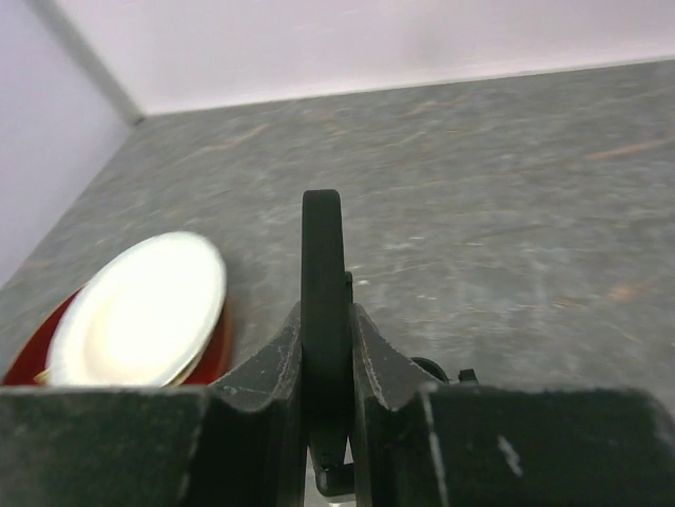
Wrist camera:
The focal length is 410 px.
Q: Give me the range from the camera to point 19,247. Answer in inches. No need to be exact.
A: 29 in.
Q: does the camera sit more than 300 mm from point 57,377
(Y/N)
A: Y.
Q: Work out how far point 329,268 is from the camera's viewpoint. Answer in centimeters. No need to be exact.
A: 12 cm.
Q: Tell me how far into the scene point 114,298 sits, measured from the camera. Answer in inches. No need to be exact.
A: 19 in.
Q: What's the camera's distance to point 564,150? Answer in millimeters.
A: 456 mm.
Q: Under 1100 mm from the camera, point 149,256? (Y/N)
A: Y.
